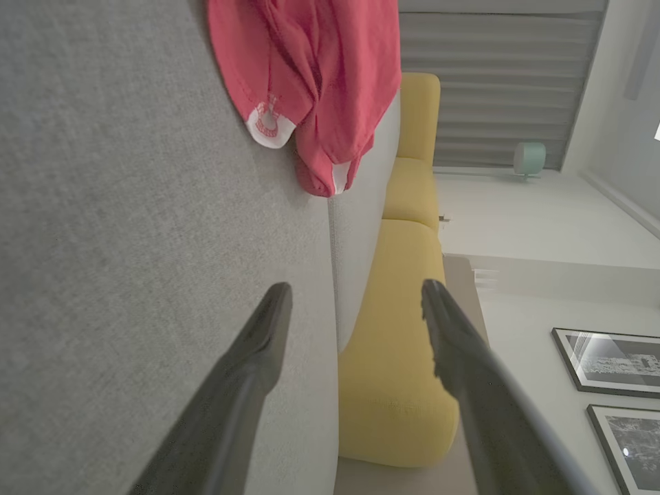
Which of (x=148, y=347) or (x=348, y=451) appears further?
(x=348, y=451)

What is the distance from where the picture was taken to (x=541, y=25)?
291.4 centimetres

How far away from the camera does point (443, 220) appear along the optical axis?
2499 millimetres

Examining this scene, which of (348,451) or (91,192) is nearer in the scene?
(91,192)

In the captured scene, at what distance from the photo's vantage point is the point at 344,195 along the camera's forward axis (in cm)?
68.2

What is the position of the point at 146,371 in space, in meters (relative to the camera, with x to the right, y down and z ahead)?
(-0.075, 0.051, 0.139)

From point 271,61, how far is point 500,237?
2374 millimetres

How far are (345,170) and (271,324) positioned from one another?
217mm

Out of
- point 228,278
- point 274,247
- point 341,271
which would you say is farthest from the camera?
point 341,271

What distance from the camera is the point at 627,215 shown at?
2.511 m

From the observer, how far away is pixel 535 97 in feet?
10.482

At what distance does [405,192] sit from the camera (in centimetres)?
209.5

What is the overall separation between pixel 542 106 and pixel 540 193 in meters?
0.981

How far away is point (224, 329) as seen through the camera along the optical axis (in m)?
0.189

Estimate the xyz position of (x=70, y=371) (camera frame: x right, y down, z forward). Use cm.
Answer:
(-8.4, 4.0, 11.0)

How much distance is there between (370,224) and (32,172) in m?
0.925

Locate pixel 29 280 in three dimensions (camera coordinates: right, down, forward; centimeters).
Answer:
(-8.5, 0.9, 9.7)

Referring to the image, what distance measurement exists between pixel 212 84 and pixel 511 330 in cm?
207.0

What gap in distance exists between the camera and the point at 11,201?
9.2cm

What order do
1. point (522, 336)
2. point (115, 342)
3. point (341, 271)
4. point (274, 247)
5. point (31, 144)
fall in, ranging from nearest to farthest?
point (31, 144) < point (115, 342) < point (274, 247) < point (341, 271) < point (522, 336)

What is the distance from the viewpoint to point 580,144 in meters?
3.227

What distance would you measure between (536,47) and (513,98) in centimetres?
46.4

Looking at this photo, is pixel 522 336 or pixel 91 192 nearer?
pixel 91 192
